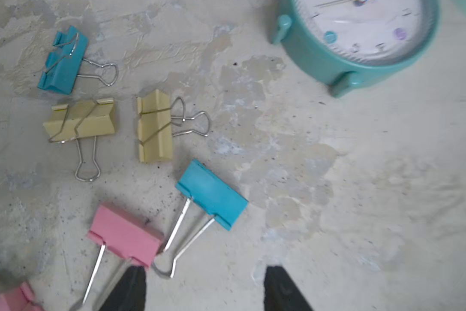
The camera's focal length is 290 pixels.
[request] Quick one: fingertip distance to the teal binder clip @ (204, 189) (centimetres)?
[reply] 11.6
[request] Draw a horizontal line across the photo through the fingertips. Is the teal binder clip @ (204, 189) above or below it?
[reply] above
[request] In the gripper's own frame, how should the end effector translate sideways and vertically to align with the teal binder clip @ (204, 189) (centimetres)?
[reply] left by 0.2, then down by 5.2
